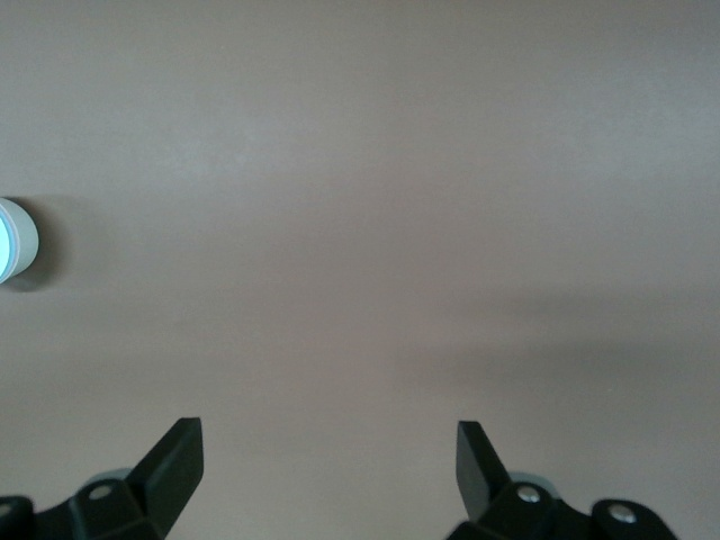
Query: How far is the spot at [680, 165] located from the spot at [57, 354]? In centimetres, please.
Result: 80.9 cm.
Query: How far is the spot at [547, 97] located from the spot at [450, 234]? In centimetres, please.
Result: 18.9 cm.
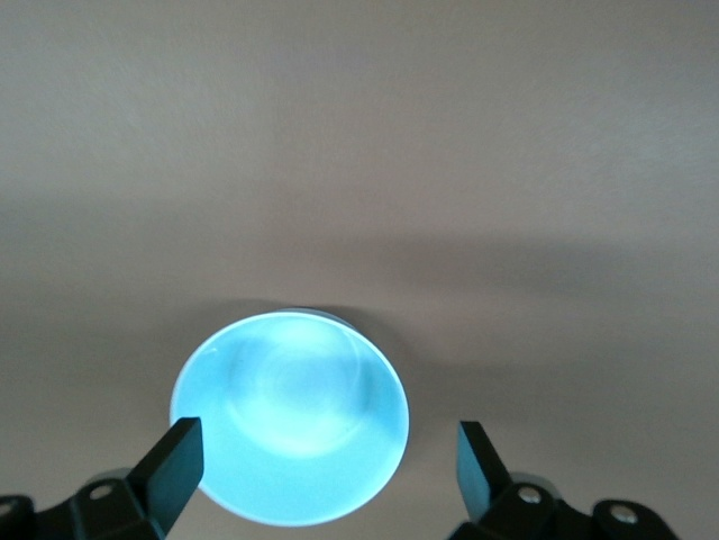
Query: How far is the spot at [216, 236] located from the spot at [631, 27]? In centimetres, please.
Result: 24.6 cm.
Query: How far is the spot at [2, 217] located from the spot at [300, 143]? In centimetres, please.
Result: 17.2 cm.
